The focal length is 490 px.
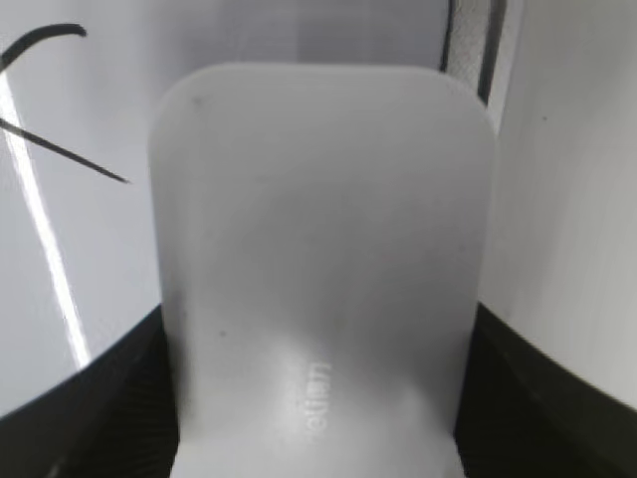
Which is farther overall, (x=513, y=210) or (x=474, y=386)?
(x=513, y=210)

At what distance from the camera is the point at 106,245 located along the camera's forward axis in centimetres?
17.1

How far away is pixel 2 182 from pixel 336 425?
0.135 metres

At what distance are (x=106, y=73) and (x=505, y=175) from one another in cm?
12.7

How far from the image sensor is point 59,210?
165 mm

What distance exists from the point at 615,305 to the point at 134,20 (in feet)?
0.621

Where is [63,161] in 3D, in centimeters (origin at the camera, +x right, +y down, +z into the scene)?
(-8.2, -1.9, 15.7)

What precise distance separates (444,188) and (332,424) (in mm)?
53

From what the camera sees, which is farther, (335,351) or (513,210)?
(513,210)

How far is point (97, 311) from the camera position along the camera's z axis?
0.185m

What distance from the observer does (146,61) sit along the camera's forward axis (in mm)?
141

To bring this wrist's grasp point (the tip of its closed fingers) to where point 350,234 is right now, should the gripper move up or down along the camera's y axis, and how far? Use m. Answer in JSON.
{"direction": "up", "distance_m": 0.023}

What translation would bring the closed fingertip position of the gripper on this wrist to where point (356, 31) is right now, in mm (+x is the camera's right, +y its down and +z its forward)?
(11, -78, 14)

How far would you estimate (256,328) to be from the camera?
0.094 m

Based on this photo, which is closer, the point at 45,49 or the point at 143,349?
the point at 143,349

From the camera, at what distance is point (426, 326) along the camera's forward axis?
0.095 meters

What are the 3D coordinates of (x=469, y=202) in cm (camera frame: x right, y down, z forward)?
(2.7, -0.3, 9.0)

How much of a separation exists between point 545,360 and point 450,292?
0.065 feet

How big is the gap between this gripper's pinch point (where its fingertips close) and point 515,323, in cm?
10.3

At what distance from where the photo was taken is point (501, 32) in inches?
5.36

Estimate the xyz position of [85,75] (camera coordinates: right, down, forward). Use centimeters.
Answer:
(-6.9, -4.2, 14.3)

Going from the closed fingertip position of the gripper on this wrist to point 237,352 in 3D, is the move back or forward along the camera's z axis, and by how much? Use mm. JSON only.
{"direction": "back", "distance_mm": 26}

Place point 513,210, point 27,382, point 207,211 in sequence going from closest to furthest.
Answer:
point 207,211, point 513,210, point 27,382

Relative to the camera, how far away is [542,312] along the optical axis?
0.186m

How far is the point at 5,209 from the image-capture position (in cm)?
16.6

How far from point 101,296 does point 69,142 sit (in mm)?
59

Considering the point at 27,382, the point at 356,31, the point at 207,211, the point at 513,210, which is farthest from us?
the point at 27,382
